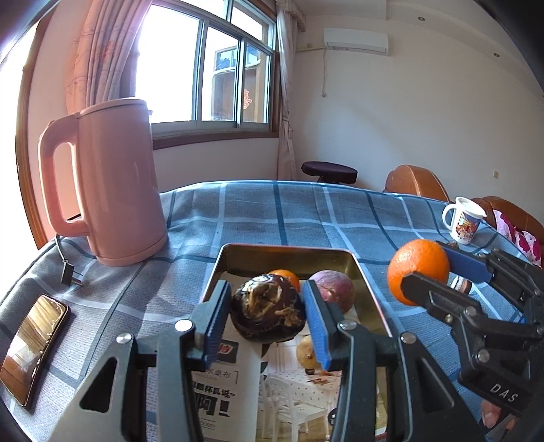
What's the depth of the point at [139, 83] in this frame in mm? 757 mm
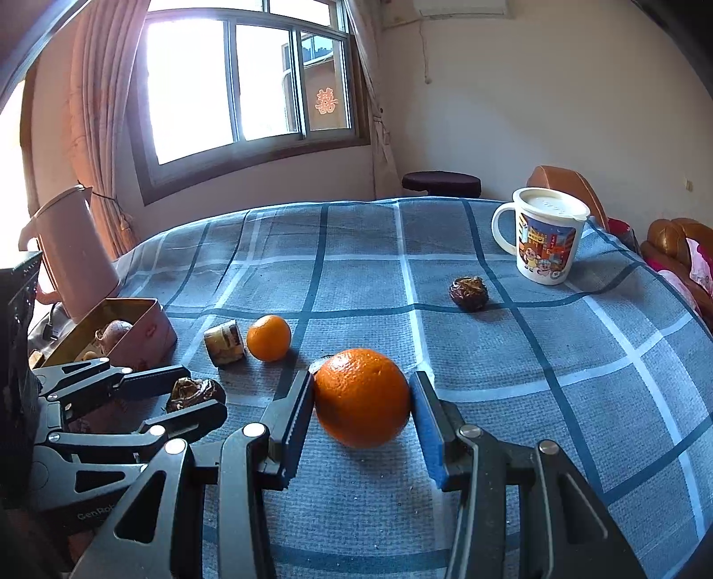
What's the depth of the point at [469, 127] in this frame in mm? 1775 mm
